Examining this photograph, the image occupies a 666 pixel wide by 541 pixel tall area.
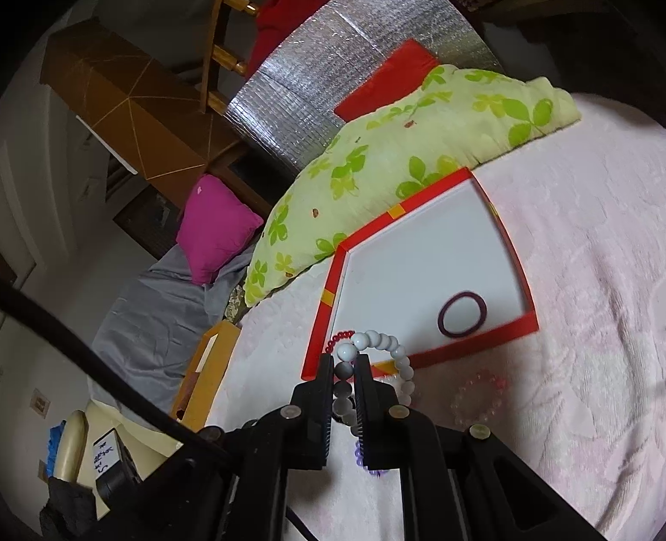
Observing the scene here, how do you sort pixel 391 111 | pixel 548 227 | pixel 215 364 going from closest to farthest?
pixel 548 227 → pixel 391 111 → pixel 215 364

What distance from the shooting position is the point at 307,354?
327mm

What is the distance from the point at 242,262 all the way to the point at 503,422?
0.88 metres

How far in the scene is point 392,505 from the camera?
14.5 cm

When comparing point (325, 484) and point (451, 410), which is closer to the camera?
point (451, 410)

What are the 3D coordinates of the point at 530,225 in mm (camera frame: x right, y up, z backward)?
(213, 54, -223)

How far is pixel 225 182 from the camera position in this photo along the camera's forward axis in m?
0.96

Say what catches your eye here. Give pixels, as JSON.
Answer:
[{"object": "white bead bracelet", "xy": [380, 340]}]

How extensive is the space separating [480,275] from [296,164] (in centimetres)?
103.6

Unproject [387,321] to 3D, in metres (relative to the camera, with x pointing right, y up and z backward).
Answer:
(0.063, -0.058, -0.295)

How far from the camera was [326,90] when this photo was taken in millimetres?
821

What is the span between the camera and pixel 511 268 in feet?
0.69

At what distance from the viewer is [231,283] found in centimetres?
84.8

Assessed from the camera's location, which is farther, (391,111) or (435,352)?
(391,111)

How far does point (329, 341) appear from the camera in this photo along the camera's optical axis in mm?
344

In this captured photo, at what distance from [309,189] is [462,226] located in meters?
0.36

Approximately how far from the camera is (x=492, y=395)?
0.512 ft

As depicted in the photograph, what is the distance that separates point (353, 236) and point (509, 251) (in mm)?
282
